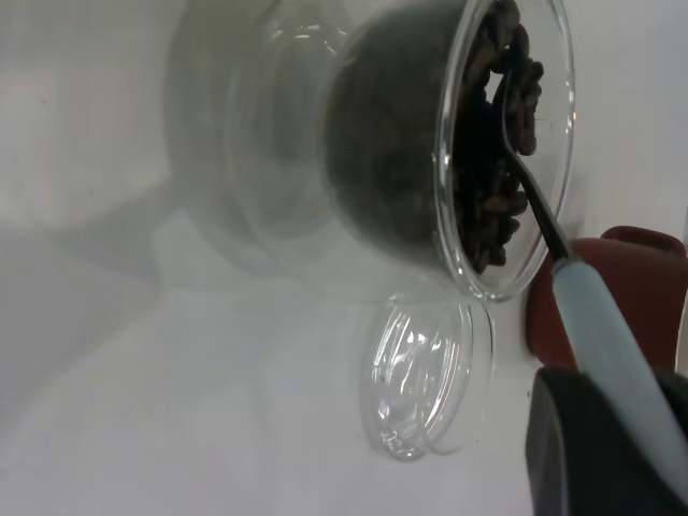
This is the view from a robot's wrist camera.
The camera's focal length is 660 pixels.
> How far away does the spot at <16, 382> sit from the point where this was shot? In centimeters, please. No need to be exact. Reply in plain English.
Measured from the camera, the spot at <16, 382> is 16 cm away.
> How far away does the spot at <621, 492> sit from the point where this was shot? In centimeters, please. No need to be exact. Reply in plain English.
Measured from the camera, the spot at <621, 492> is 9 cm away.
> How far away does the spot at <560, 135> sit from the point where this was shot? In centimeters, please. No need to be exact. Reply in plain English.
Measured from the camera, the spot at <560, 135> is 22 cm away.
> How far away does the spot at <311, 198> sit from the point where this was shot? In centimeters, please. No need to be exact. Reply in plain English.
Measured from the camera, the spot at <311, 198> is 23 cm away.
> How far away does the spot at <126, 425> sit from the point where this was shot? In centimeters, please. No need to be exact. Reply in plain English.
Measured from the camera, the spot at <126, 425> is 19 cm away.
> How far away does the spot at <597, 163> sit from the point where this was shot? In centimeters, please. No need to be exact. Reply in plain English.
Measured from the camera, the spot at <597, 163> is 50 cm away.
